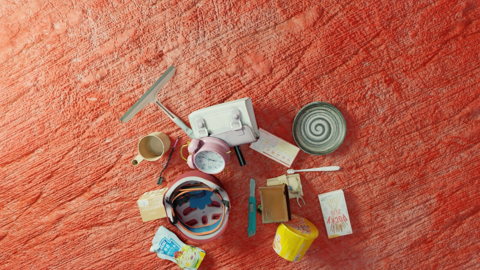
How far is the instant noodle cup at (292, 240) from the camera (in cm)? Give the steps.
Edge pixels: (307, 219), (280, 256)
Physical span: about 15.3 cm
Span in the image = sqrt((307 - 280)^2 + (256 - 219)^2) = 46 px
Focal length: about 340 px
Distance from the camera = focal length * physical span / span in the image = 340 * 15.3 / 46 = 113.1 cm
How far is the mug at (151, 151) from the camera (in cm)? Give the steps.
Edge pixels: (132, 164), (168, 136)
Physical span: about 15.2 cm
Span in the image = sqrt((168 - 132)^2 + (164 - 136)^2) = 46 px
Distance from the camera = focal length * physical span / span in the image = 340 * 15.2 / 46 = 112.3 cm
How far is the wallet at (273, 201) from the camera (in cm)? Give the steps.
Edge pixels: (273, 185), (278, 222)
Physical span: about 12.3 cm
Span in the image = sqrt((278 - 273)^2 + (222 - 185)^2) = 37 px
Distance from the camera = focal length * physical span / span in the image = 340 * 12.3 / 37 = 113.0 cm
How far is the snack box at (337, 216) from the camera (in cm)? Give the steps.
Edge pixels: (330, 191), (340, 235)
Physical span: about 15.6 cm
Span in the image = sqrt((340 - 330)^2 + (235 - 191)^2) = 45 px
Distance from the camera = focal length * physical span / span in the image = 340 * 15.6 / 45 = 117.9 cm
